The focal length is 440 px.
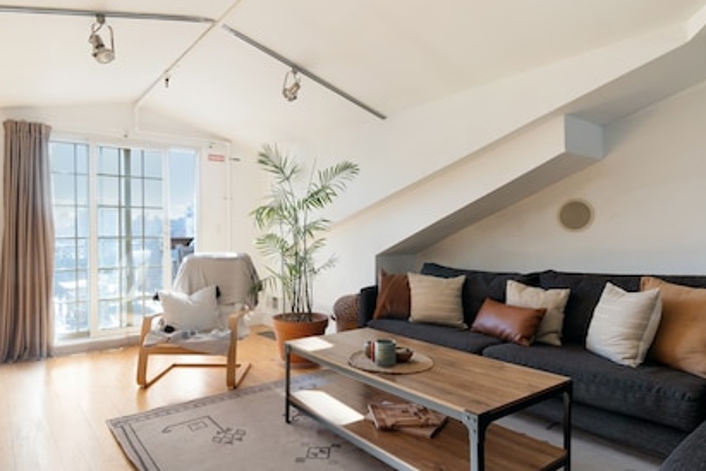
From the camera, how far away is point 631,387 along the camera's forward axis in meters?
2.21

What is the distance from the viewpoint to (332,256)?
4.46 metres

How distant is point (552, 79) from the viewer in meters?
2.77

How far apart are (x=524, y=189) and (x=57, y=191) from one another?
4064 millimetres

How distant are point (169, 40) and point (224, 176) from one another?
2064 millimetres

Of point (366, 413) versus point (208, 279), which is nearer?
point (366, 413)

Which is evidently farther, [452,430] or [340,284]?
[340,284]

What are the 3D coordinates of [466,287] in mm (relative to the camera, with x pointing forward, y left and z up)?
(3572, -858, -424)

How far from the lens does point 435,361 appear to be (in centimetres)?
222

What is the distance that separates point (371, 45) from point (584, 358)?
219cm

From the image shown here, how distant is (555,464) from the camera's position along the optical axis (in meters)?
1.81

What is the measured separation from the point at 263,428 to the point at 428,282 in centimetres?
173

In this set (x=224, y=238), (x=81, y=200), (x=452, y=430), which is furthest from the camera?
(x=224, y=238)

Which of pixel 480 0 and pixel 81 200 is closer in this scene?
pixel 480 0

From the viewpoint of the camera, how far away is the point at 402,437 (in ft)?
6.44

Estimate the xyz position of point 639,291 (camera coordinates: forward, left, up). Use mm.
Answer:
(2796, -1658, -341)

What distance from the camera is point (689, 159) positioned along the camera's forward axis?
310 cm

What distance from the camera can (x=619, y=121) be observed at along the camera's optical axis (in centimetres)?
337

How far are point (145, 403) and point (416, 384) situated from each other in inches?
72.8

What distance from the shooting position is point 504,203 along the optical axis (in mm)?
3776

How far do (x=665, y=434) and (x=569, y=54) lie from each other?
1980 millimetres

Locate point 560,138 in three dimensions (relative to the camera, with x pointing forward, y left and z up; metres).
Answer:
(2.99, -1.28, 0.60)

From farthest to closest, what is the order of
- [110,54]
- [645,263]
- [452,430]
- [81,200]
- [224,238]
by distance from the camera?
1. [224,238]
2. [81,200]
3. [645,263]
4. [110,54]
5. [452,430]
